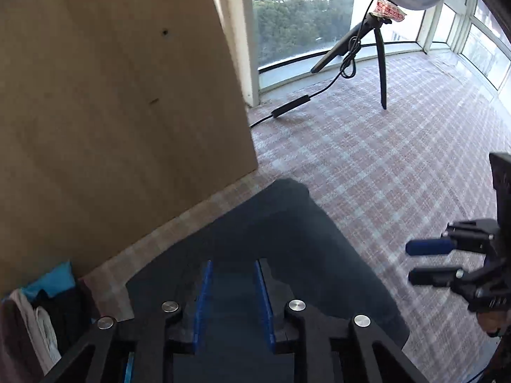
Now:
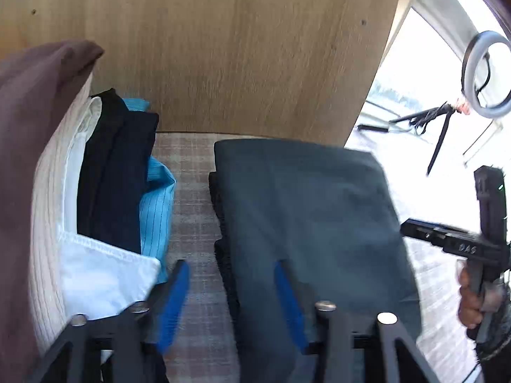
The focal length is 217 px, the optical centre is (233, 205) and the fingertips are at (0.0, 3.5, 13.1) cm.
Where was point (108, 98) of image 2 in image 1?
[44, 301]
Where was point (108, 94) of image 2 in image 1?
[42, 297]
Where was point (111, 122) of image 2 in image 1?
[56, 317]
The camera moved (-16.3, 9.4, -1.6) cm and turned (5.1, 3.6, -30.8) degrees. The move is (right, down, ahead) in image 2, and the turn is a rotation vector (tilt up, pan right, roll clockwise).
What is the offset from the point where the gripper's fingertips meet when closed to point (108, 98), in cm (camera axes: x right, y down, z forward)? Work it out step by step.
Same point in image 1: (44, 301)
Lens distortion: too large to triangulate
Estimated depth ≈ 18.3 cm
Right of the camera ≈ -13.4 cm
Down from the camera ≈ -11.4 cm
From the fingertips = (right, down, depth) - fingertips = (-13.4, -11.4, 18.3) - (0.0, 3.5, 13.1) = (-13.4, -14.9, 5.2) cm
Is that point where the fingertips would close? no
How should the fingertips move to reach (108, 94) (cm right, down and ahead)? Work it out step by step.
Same point in image 1: (42, 297)
Lens distortion: too large to triangulate
Estimated depth ≈ 18.7 cm
Right of the camera ≈ -13.9 cm
Down from the camera ≈ -12.3 cm
From the fingertips = (right, down, depth) - fingertips = (-13.9, -12.3, 18.7) - (0.0, 3.5, 13.1) = (-13.9, -15.8, 5.6) cm
Is that point where the fingertips would close? no
